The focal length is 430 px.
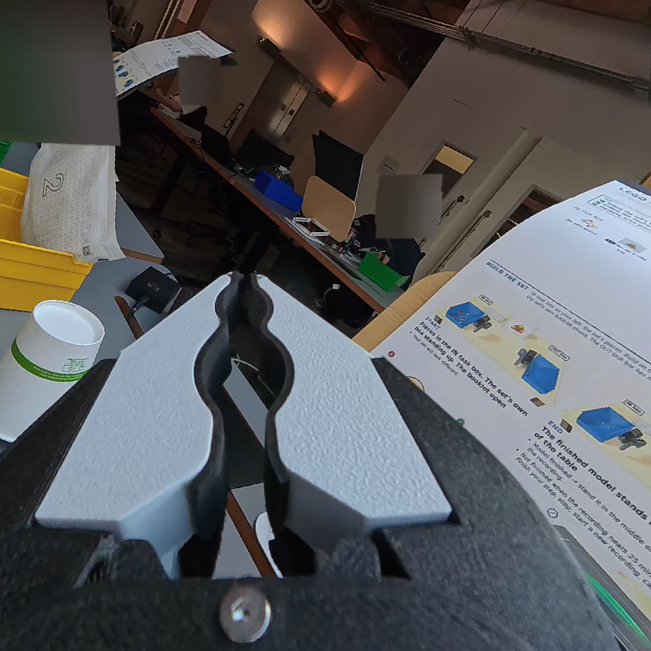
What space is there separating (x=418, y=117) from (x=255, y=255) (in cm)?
349.8

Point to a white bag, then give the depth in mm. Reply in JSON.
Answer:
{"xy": [71, 206], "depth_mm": 493}

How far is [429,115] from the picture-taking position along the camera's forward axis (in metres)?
5.115

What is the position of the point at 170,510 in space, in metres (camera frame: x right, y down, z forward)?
(-0.025, 0.029, 0.065)

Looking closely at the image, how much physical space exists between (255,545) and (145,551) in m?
0.447

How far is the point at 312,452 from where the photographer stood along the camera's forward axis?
7.6 centimetres

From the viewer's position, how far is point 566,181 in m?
4.319

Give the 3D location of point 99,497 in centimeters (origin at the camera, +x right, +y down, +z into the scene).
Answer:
(-3.6, 2.7, 6.2)

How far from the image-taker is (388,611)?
0.175 feet

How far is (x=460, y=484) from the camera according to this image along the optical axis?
7.4cm

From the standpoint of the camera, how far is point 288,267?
2.325 meters

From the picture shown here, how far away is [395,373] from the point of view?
0.096 meters

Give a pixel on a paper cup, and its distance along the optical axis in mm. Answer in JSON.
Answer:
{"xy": [40, 367], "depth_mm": 322}

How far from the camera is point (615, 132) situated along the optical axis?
13.622 ft

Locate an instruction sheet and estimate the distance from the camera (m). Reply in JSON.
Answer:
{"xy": [627, 384], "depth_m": 0.374}

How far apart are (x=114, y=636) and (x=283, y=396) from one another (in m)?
0.048
